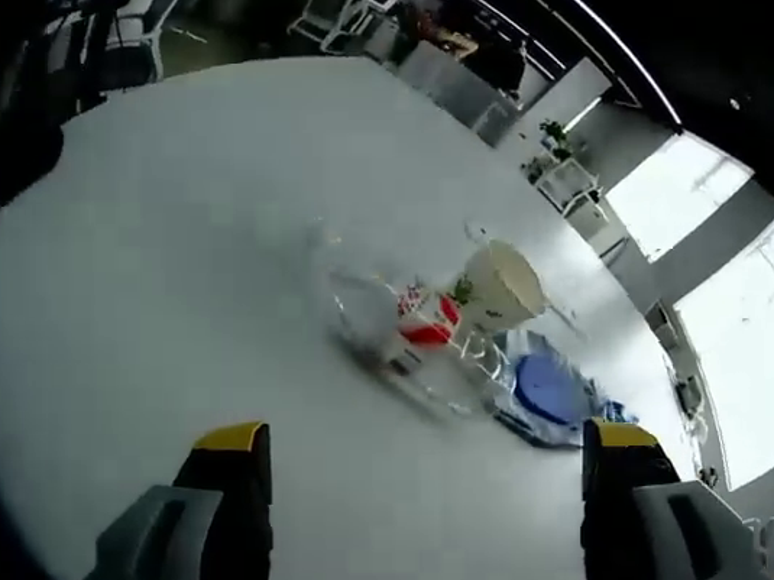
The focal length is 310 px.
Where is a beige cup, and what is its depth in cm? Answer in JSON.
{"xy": [496, 291], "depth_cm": 21.4}
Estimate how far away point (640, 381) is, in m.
0.629
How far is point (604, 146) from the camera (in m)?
4.284
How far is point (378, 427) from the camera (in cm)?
18.0
